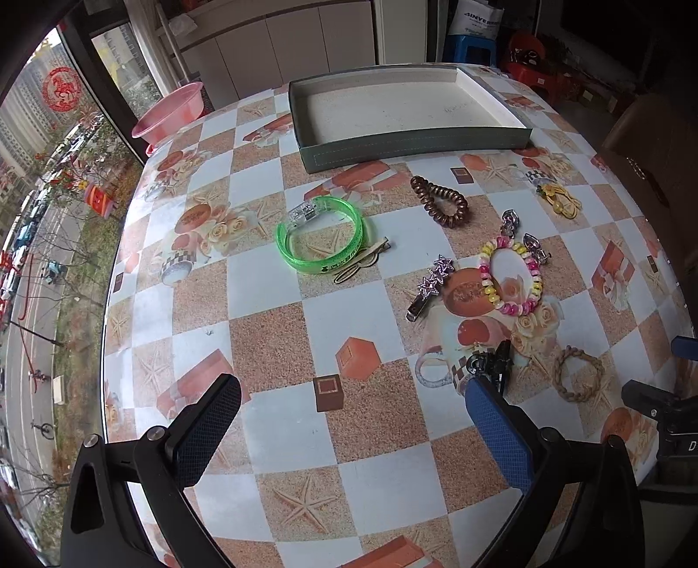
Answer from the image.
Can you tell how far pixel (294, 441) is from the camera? 173 mm
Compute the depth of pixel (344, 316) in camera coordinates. 206 mm
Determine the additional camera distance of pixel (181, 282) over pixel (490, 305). 37 mm
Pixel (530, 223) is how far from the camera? 223 mm
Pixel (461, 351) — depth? 187 mm
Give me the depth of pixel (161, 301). 229 mm
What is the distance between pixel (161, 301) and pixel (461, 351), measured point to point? 284 mm
